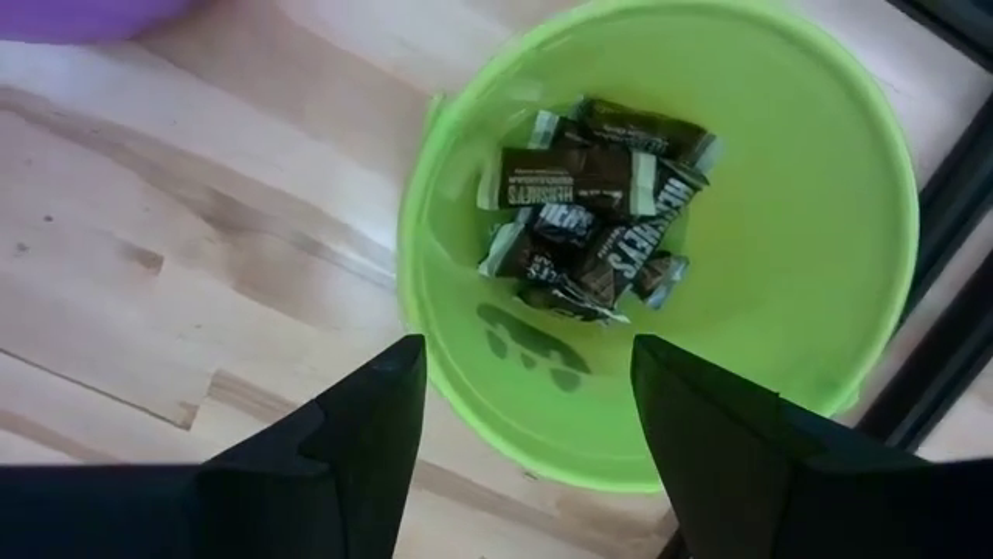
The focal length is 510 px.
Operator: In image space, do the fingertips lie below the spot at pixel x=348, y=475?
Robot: No.
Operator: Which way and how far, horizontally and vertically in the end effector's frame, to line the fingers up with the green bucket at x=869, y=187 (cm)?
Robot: The gripper should go 10.0 centimeters to the right and 2.9 centimeters up.
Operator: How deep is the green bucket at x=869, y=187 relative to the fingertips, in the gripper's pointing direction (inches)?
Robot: Close to 2.1 inches.
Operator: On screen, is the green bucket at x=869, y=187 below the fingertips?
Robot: No.
